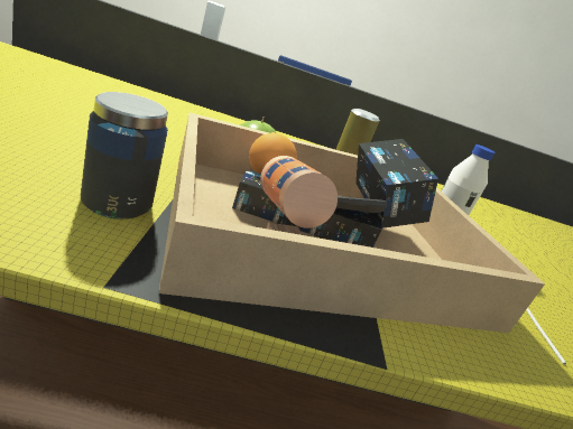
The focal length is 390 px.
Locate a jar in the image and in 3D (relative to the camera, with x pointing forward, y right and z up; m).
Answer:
[122,155], at (0.378, -0.158, 0.058)

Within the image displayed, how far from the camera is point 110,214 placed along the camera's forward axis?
16.06 inches

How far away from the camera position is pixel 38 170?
0.450 m

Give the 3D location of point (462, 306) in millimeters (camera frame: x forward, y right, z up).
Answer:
(429, 190, -99)

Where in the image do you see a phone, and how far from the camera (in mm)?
(361,204), 448 mm

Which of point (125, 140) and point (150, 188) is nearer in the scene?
point (125, 140)

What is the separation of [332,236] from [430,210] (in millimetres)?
132

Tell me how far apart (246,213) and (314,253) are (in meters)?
0.178

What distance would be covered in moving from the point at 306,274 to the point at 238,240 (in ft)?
0.250

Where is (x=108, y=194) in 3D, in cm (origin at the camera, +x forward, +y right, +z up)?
(39.7, -18.0, 2.1)

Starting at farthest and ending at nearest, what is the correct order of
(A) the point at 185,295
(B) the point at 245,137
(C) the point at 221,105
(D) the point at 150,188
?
(C) the point at 221,105, (B) the point at 245,137, (D) the point at 150,188, (A) the point at 185,295

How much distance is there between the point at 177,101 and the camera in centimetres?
85.5

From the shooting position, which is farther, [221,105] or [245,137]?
[221,105]

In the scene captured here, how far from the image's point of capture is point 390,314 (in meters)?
0.415

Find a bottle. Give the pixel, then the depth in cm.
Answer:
(299, 192), 37.8 cm

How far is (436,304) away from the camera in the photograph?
1.377 ft

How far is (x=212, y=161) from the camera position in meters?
0.597

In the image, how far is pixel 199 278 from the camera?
346mm

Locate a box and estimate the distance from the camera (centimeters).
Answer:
(396, 182), 48.1 centimeters

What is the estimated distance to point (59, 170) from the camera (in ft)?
1.524

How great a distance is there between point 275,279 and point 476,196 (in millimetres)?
406
